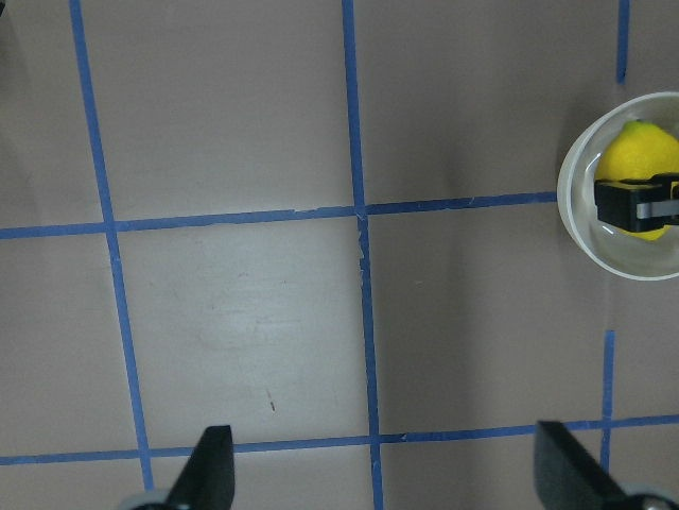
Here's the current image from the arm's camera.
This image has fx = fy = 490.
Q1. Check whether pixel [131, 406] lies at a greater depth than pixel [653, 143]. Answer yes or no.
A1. Yes

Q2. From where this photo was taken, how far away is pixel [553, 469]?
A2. It's 13.1 centimetres away.

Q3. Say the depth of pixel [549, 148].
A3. Close to 45.6 centimetres.

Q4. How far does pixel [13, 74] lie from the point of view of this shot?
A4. I'd estimate 44.0 centimetres.

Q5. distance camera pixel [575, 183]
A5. Roughly 44.5 centimetres from the viewpoint.

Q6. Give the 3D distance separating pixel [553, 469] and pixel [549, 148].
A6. That's roughly 38.6 centimetres.

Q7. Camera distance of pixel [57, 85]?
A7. About 44.2 centimetres from the camera.

